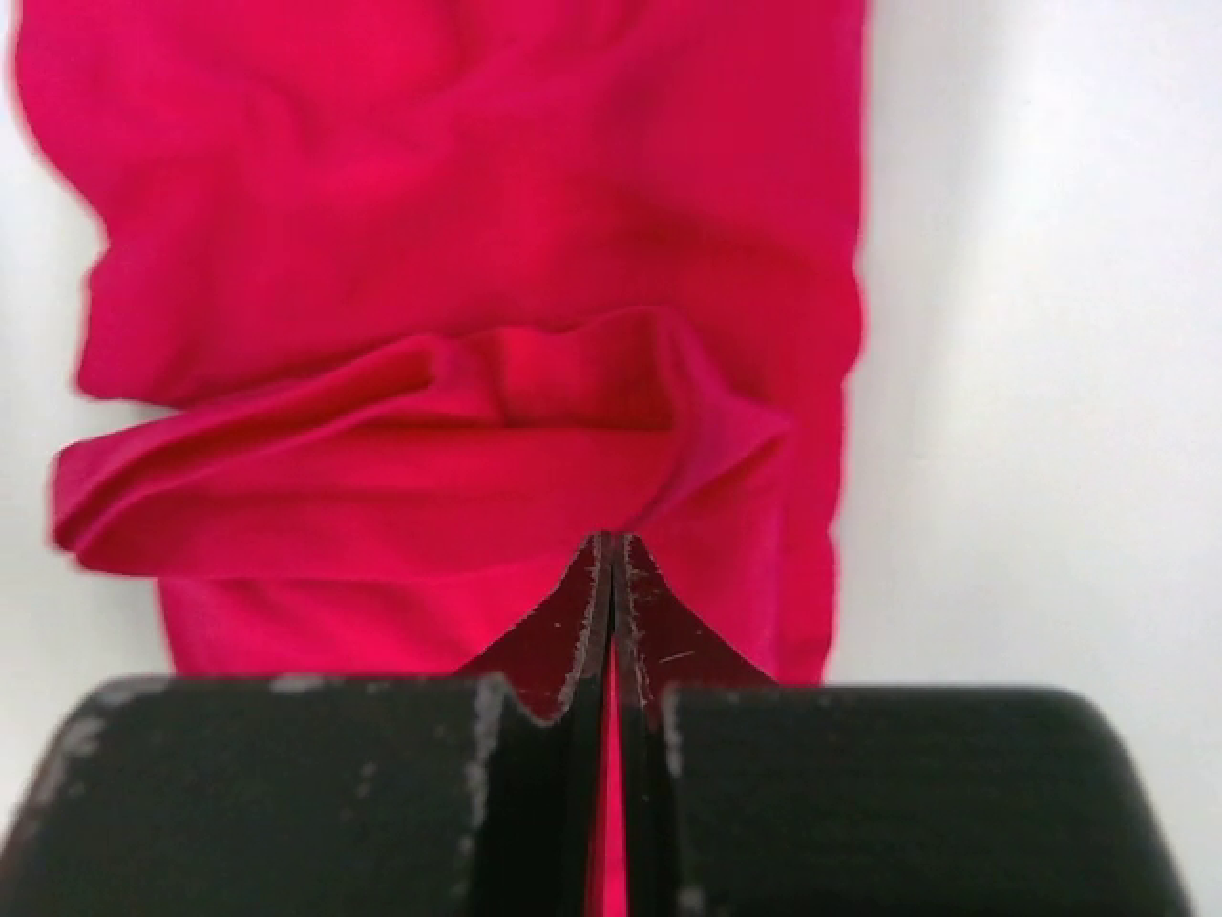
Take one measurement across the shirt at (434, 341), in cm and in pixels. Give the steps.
Physical size ~ 22.0 cm
Edges: (84, 341), (862, 341)
Apparent size = 862 - 84 = 778 px
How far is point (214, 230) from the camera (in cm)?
20.3
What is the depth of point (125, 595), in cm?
24.9
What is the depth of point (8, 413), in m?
0.24
